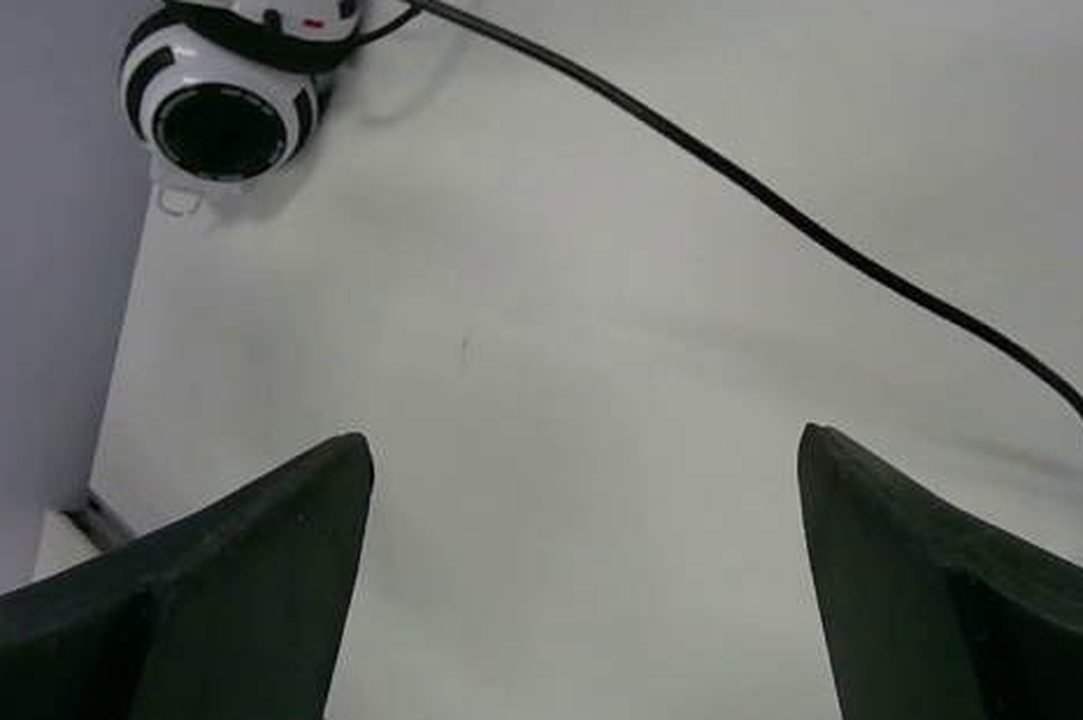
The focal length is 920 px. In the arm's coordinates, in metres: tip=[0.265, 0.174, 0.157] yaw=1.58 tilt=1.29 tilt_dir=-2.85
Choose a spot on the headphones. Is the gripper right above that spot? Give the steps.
Headphones: pixel (226, 70)
Going straight down, the gripper lands at: (945, 508)
Gap right in the image ≈ -0.303 m
Gap up in the image ≈ 0.234 m
Image right, in the arm's axes = (cos(yaw), sin(yaw)) = (cos(1.58), sin(1.58)) = (-0.009, 1.000)
Image up, in the arm's axes = (-sin(yaw), cos(yaw)) = (-1.000, -0.009)
Move = gap right × image right + gap up × image up = -0.303 × (-0.009, 1.000) + 0.234 × (-1.000, -0.009) = (-0.231, -0.305) m
New position = tip + move = (0.265, 0.174) + (-0.231, -0.305) = (0.034, -0.131) m
Length of the move = √((-0.231)² + (-0.305)²) = 0.383 m
Lined up (within 0.02 m)? 0.383 ≥ 0.02, so no
